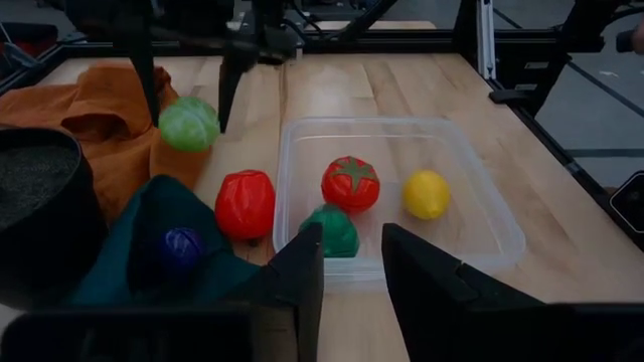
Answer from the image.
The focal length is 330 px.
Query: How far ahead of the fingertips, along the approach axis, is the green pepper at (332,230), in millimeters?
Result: 126 millimeters
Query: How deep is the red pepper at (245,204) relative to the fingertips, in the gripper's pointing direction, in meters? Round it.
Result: 0.15 meters
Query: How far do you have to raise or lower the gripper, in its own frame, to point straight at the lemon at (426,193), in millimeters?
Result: 51 millimeters down
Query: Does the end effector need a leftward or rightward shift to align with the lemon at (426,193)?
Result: Right
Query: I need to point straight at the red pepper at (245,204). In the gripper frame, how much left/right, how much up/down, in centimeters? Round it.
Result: 8 centimeters left / 5 centimeters down
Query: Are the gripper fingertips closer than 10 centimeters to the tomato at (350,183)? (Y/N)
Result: N
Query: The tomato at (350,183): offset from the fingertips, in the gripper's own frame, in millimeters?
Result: 12 millimeters right / 40 millimeters down / 169 millimeters forward
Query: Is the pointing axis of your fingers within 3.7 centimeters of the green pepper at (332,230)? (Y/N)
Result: N
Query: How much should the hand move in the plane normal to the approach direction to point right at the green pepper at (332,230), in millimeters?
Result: 4 millimeters left / 63 millimeters down
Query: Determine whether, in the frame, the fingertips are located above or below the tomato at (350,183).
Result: Below
